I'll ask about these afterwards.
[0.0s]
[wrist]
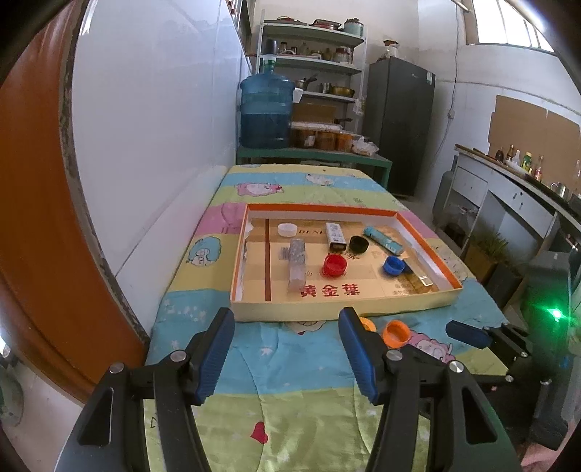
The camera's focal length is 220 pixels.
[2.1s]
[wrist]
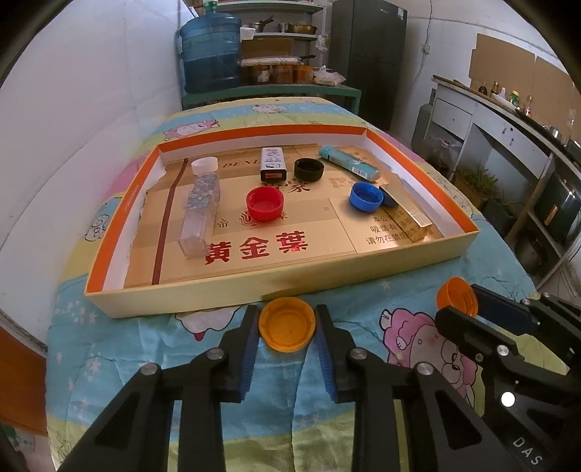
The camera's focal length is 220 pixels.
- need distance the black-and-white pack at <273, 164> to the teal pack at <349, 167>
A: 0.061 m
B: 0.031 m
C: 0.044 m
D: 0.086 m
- D: 0.086 m
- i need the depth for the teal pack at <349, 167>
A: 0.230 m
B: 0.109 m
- A: 0.230 m
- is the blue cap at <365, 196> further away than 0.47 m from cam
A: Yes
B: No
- B: No
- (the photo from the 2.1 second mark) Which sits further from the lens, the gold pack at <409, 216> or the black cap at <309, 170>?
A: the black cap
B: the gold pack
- A: the black cap
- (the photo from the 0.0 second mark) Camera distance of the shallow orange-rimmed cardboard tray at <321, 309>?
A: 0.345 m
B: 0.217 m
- B: 0.217 m
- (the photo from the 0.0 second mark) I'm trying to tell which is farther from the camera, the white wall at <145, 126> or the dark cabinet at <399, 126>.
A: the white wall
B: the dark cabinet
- B: the dark cabinet
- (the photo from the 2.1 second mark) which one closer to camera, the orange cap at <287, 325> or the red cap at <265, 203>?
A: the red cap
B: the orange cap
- B: the orange cap
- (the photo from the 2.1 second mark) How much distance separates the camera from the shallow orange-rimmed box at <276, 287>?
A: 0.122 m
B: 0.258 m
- A: 0.122 m
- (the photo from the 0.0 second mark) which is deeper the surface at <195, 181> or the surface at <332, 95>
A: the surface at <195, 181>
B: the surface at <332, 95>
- B: the surface at <332, 95>
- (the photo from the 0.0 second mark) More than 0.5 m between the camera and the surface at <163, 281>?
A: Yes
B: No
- B: No
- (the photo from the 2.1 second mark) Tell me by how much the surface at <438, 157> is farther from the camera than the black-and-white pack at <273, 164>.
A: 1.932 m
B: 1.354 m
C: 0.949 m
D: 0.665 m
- C: 0.949 m
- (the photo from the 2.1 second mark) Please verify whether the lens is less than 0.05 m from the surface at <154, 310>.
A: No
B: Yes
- A: No
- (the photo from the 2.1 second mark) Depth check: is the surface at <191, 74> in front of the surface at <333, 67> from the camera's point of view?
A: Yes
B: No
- A: Yes
